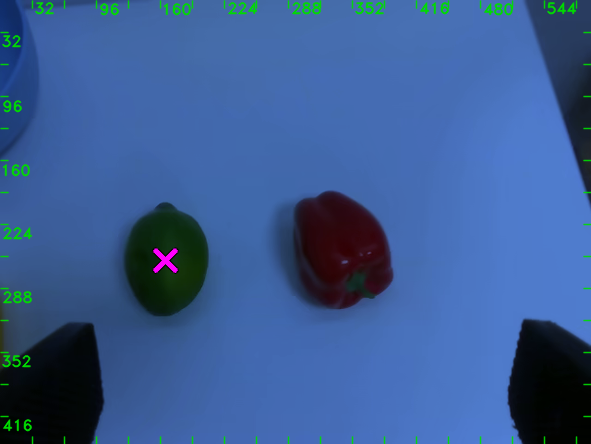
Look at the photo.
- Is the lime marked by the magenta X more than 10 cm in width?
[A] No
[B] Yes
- [A]
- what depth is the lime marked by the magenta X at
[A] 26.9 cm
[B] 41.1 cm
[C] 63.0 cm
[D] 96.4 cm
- [B]
